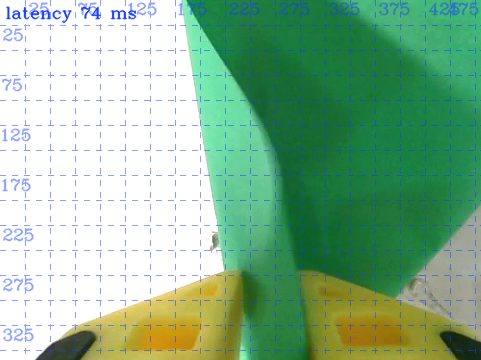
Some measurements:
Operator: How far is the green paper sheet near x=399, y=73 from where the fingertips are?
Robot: 5.8 cm.
